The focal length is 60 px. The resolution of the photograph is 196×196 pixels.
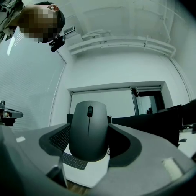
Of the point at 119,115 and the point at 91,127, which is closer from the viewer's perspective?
the point at 91,127

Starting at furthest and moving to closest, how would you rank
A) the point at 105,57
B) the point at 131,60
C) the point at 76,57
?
1. the point at 76,57
2. the point at 105,57
3. the point at 131,60

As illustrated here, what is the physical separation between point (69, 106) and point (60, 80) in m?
0.593

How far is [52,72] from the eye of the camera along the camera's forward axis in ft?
2.511

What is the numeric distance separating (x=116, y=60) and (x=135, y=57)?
20.46 inches

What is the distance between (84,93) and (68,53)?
1.126 metres

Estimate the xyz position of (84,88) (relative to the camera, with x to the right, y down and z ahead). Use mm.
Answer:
(-277, -186, 1155)

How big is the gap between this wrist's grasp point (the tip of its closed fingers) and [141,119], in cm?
43.5

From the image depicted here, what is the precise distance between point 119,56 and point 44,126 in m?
2.089

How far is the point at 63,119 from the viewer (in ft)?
3.192

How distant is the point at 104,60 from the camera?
125.8 centimetres

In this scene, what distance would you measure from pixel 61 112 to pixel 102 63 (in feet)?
4.560

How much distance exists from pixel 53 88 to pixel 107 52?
159.7 centimetres

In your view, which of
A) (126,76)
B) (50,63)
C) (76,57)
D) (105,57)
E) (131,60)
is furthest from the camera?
(76,57)

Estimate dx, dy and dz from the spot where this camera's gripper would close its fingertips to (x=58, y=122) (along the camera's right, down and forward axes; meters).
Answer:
(-0.656, 0.383, 0.721)

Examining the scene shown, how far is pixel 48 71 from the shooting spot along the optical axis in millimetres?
676

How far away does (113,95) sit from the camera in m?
1.089

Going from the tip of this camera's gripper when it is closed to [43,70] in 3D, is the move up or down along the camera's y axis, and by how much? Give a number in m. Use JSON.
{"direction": "up", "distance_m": 0.467}

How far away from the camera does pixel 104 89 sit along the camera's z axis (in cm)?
115.3

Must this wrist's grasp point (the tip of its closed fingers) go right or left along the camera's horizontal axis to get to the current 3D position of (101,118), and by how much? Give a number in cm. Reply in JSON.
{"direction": "right", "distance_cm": 2.9}

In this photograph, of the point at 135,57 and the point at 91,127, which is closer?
the point at 91,127

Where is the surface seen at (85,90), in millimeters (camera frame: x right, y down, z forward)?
(-252, -166, 1189)

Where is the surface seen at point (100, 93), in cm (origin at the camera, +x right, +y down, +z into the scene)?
(4.2, -8.6, 113.8)

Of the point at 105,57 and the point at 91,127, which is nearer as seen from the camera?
the point at 91,127

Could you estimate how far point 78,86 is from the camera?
3.590 ft

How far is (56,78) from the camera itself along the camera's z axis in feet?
2.804

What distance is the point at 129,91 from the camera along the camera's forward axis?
1.066 metres
